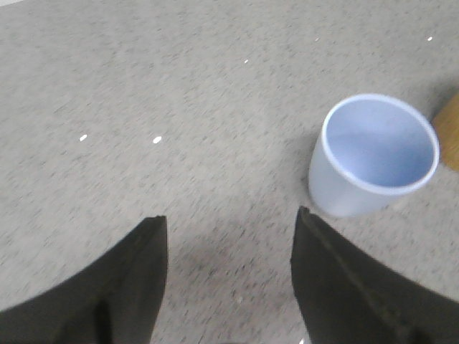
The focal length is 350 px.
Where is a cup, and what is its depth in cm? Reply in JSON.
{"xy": [376, 153], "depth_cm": 29.8}
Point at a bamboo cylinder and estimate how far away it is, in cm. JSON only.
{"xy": [445, 122], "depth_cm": 33.3}
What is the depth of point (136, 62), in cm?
40.3
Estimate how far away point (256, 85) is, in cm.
39.1
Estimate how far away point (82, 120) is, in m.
0.37
